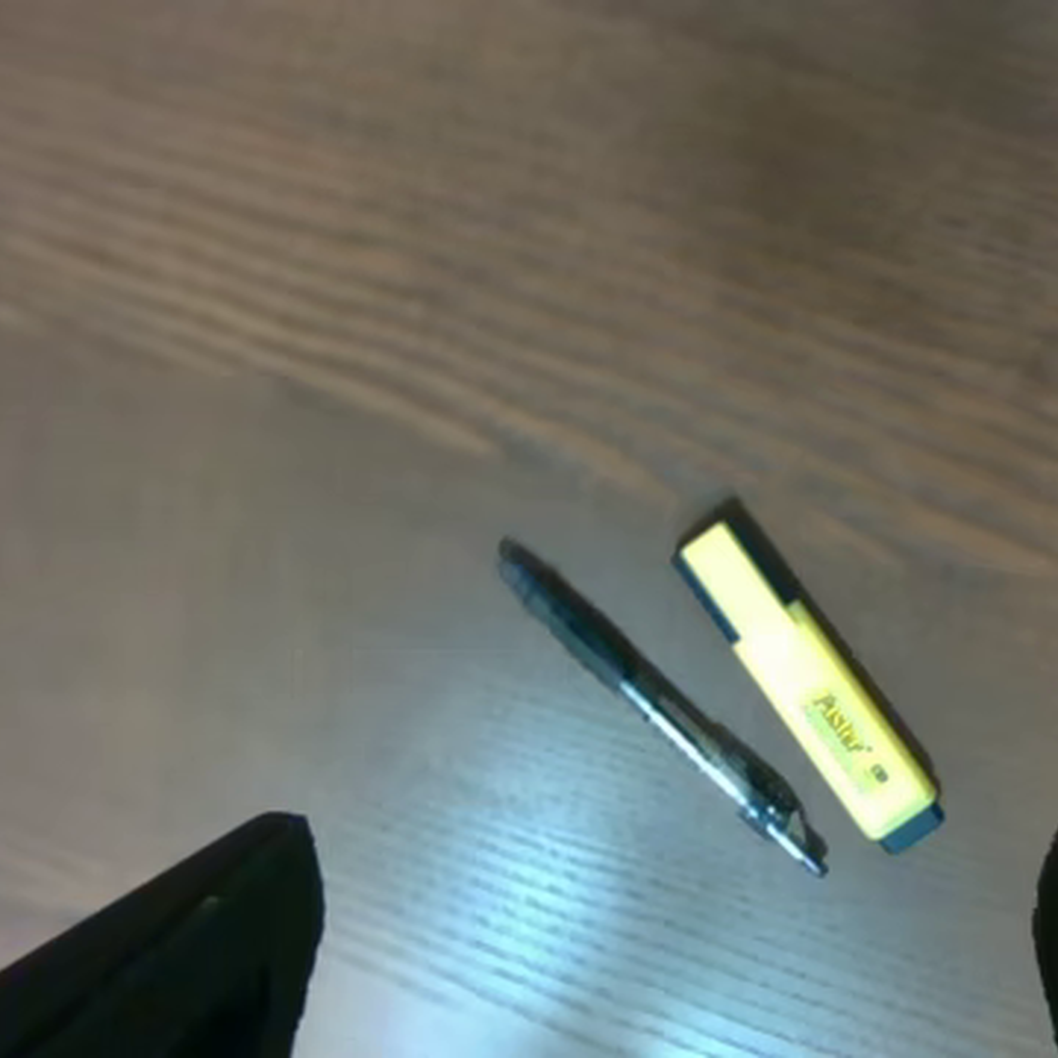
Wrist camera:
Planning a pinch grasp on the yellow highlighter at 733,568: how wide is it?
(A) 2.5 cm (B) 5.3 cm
(A)
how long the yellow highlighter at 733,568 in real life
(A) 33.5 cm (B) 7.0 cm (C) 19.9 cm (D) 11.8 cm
(D)
